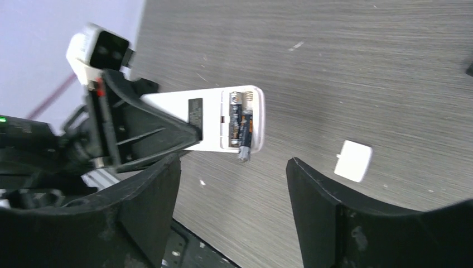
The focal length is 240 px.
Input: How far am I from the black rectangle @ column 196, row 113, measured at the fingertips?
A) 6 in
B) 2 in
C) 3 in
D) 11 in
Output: C
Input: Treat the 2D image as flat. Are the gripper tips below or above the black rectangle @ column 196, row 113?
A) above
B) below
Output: B
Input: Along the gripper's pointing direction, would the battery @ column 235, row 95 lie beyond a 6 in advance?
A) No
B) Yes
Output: A
